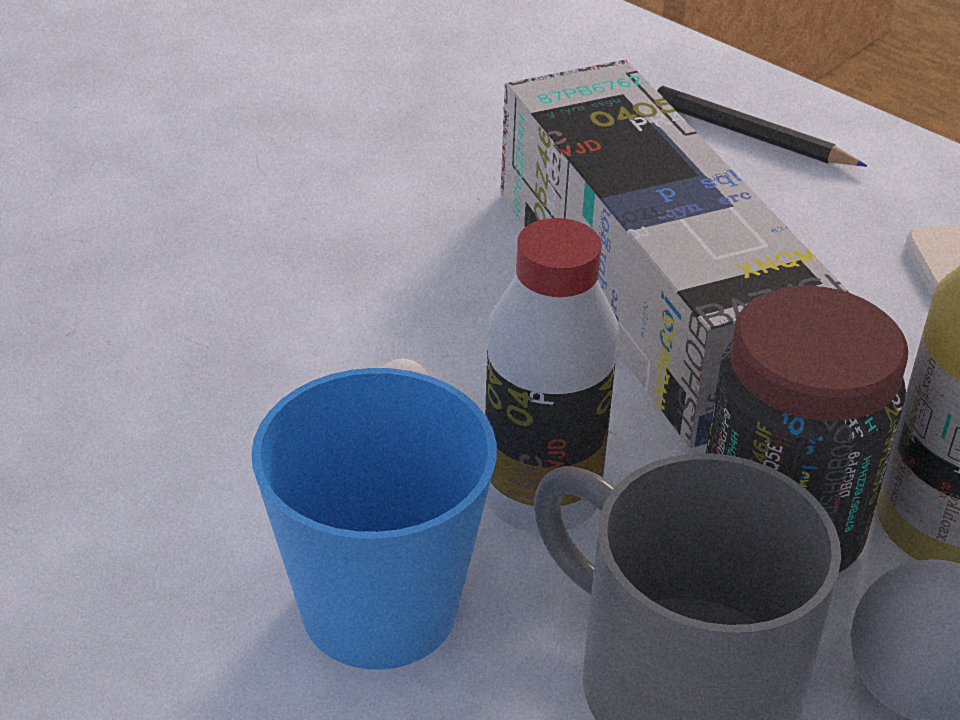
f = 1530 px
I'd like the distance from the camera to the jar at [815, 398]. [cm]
about 52.7 centimeters
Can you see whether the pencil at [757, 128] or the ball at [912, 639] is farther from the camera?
the pencil
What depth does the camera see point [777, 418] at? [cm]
about 54.0 centimeters
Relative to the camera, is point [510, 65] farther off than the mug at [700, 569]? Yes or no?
yes
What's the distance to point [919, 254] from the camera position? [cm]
about 74.3 centimeters
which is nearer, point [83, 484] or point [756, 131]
point [83, 484]
